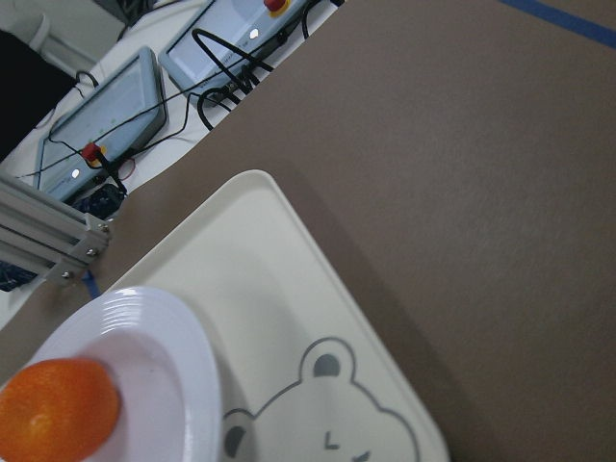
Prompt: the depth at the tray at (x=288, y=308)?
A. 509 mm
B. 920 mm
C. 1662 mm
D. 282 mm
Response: D. 282 mm

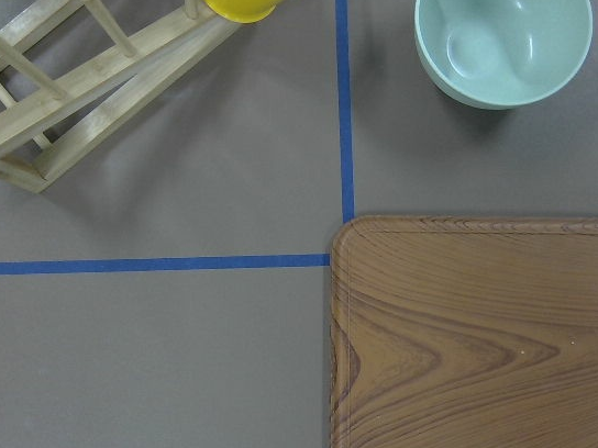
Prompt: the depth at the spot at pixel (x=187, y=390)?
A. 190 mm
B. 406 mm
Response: B. 406 mm

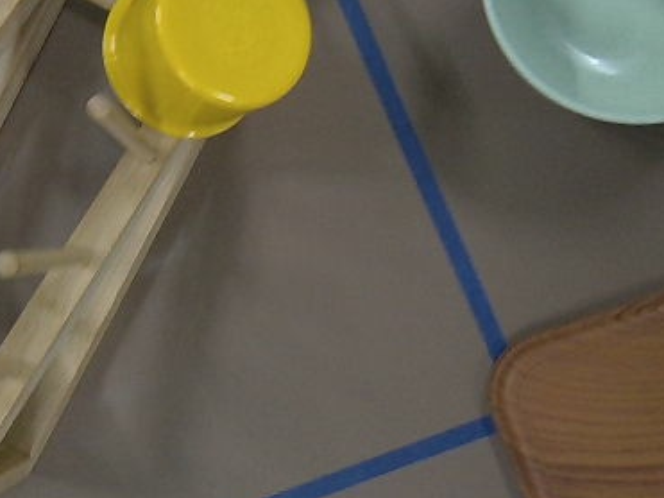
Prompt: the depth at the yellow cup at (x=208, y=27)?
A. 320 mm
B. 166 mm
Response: A. 320 mm

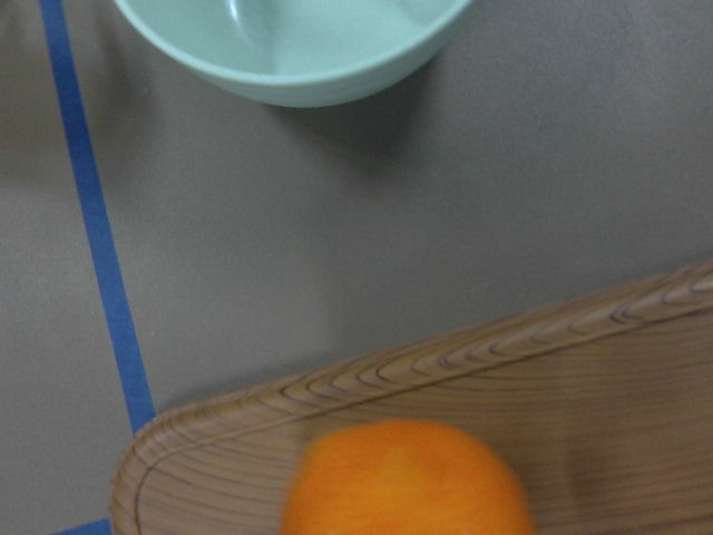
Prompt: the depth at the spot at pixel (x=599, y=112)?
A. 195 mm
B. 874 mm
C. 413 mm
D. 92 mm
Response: A. 195 mm

